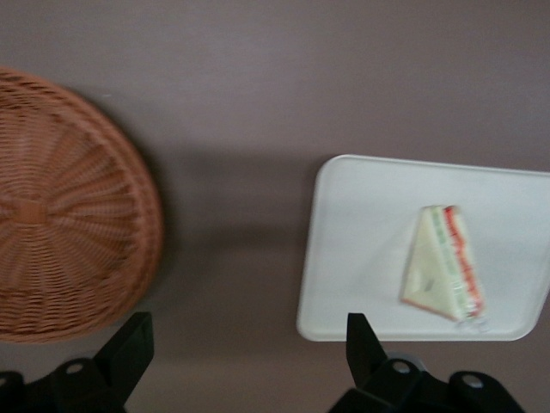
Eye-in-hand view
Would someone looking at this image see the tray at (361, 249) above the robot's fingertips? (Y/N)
Y
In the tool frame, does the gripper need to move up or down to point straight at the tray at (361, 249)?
down
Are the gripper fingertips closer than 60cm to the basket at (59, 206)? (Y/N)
Y
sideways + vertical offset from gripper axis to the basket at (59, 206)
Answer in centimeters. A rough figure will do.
23cm to the left, 2cm up
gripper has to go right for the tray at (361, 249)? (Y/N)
Y
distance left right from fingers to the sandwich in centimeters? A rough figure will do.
22cm to the right
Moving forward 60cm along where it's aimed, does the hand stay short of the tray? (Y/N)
N
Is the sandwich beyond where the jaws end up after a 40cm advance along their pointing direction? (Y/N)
N
